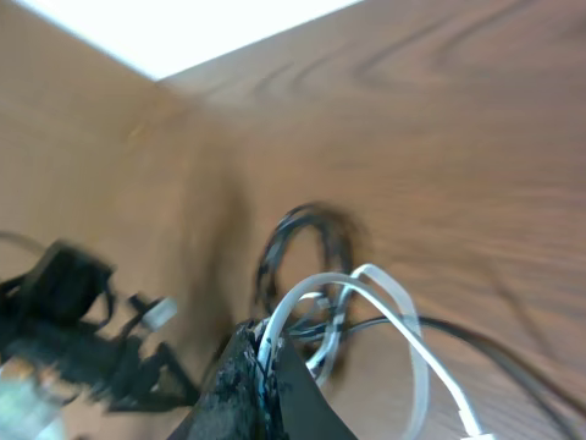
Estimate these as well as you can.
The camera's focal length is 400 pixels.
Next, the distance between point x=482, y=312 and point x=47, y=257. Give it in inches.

15.4 inches

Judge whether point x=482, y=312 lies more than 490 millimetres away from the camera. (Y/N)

N

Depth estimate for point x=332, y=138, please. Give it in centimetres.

43.5 centimetres

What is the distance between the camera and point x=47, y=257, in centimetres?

38.1 centimetres

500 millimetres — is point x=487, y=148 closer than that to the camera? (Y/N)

Y

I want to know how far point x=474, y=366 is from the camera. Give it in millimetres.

270 millimetres

